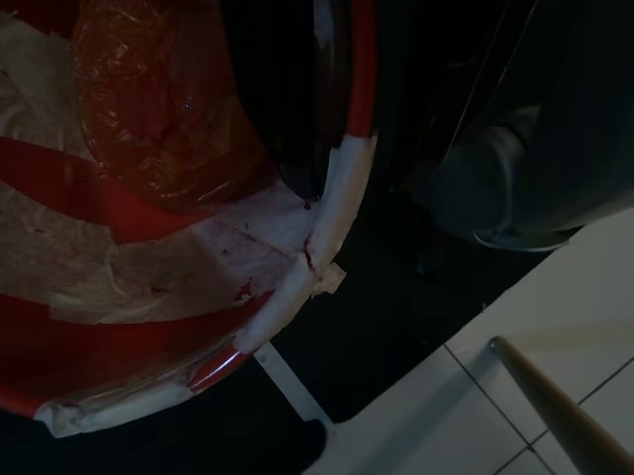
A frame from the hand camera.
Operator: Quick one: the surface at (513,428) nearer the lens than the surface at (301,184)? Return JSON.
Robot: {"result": false}
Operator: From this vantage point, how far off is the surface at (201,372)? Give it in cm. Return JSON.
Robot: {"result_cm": 8.8}
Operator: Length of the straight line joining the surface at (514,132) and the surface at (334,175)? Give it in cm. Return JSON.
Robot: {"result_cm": 22.4}
